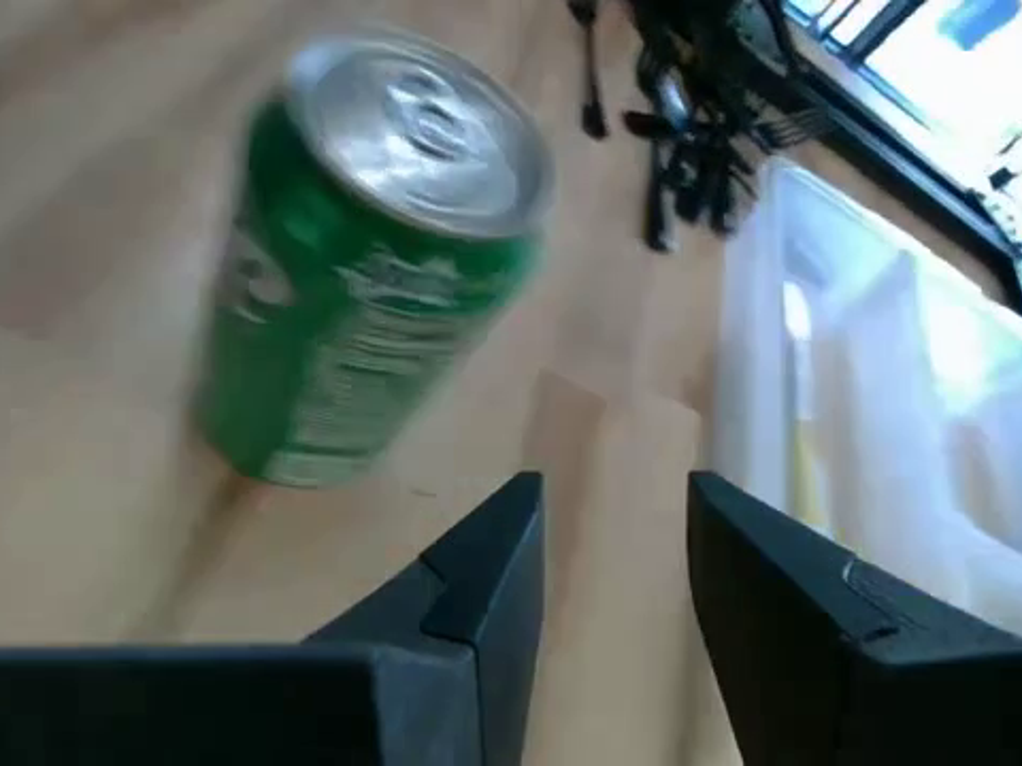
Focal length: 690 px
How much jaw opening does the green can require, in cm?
5.7 centimetres
